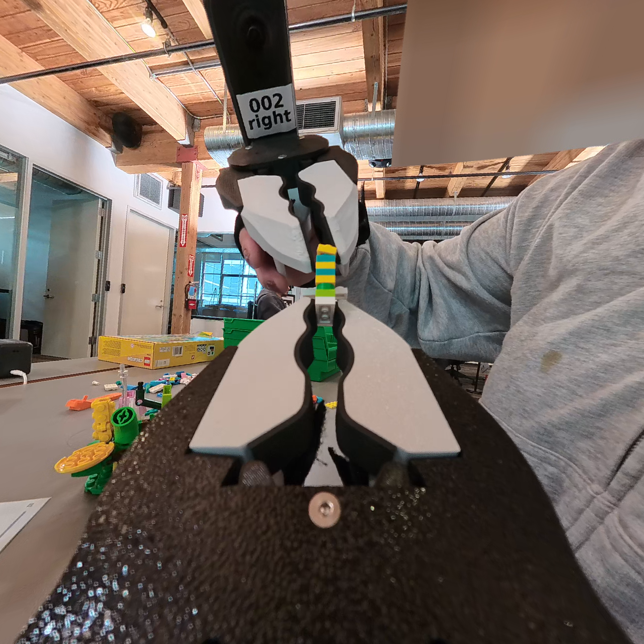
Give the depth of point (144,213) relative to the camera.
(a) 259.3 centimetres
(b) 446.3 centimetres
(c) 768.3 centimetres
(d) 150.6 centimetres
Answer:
b
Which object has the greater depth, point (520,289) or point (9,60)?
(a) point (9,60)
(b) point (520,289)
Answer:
a
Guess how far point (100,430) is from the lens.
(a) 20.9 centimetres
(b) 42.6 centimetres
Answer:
a
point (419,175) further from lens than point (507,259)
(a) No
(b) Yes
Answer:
b
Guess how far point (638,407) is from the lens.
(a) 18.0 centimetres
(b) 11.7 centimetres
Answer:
b
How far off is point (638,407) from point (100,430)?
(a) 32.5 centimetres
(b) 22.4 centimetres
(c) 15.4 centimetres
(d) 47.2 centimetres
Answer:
a
